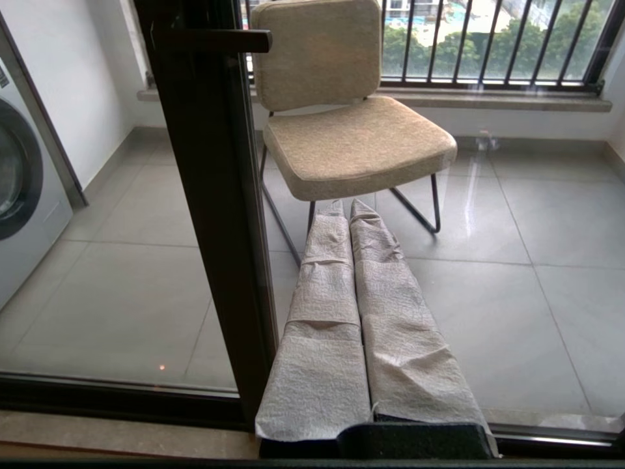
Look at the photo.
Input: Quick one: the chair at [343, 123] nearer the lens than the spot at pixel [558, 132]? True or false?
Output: true
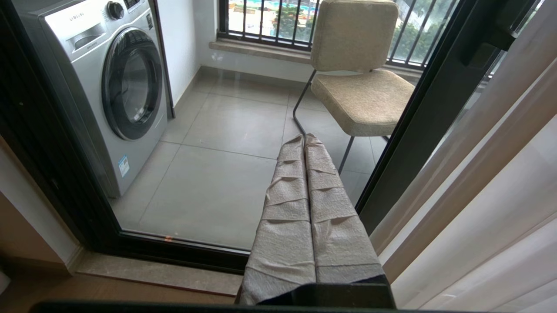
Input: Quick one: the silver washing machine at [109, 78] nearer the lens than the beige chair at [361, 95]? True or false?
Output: true
